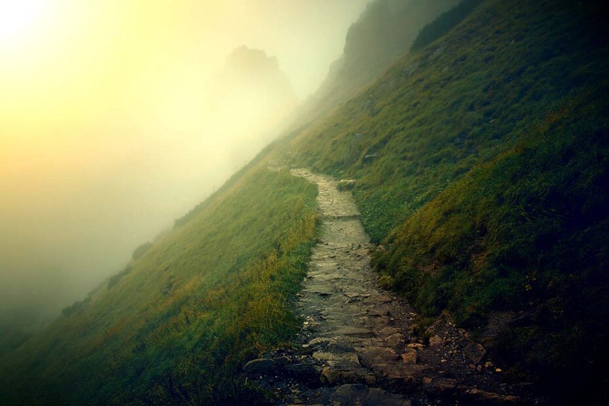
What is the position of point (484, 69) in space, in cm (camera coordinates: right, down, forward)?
(1587, -1172, 2323)

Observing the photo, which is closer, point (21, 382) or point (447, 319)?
point (447, 319)

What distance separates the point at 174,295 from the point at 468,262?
1991 centimetres

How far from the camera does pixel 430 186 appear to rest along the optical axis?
16.0 meters

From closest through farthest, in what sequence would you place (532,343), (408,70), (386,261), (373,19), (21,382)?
(532,343)
(386,261)
(21,382)
(408,70)
(373,19)

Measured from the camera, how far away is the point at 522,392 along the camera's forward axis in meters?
4.84

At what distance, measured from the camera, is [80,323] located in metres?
31.4

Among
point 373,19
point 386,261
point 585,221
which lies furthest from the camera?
point 373,19

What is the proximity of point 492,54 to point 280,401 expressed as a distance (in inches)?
1231

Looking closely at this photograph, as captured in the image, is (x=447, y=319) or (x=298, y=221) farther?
(x=298, y=221)

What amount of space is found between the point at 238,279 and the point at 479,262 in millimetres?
11380

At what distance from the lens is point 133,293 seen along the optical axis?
29672 millimetres

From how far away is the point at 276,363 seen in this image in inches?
267

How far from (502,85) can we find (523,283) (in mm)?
19800

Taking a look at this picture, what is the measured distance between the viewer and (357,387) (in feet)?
19.1

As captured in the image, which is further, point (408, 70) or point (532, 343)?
point (408, 70)

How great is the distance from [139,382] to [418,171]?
768 inches

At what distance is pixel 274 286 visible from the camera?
10.5 metres

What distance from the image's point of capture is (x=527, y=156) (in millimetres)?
9773

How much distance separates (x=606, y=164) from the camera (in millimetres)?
7559

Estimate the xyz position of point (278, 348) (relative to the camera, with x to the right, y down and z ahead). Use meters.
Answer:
(-0.71, 3.99, 7.24)

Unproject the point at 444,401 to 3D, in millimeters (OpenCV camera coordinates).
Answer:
(2767, 3933, 5227)

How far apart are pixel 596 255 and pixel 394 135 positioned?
20.5 m
